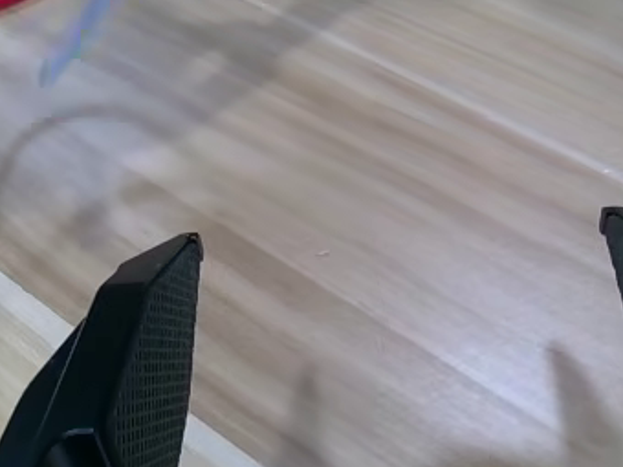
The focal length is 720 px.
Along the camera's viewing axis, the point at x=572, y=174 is 9.7 inches out.
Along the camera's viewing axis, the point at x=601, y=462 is 8.7 inches out.
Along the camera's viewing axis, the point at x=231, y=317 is 10.1 inches out.
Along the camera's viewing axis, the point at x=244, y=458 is 9.5 inches out.
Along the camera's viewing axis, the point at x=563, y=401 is 9.0 inches out.
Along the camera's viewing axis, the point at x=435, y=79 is 10.5 inches out.
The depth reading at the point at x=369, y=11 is 11.1 inches.
